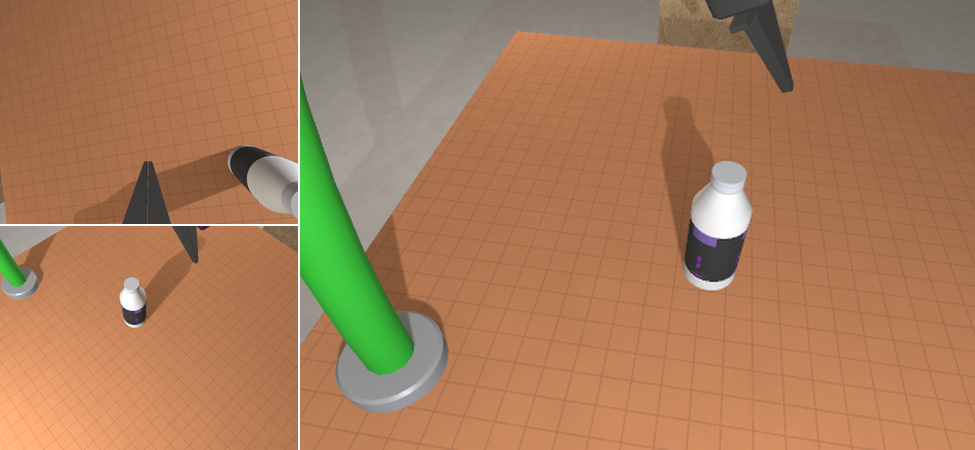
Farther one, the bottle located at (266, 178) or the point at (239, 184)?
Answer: the point at (239, 184)
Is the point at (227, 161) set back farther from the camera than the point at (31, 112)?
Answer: no
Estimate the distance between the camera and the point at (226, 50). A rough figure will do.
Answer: 28cm
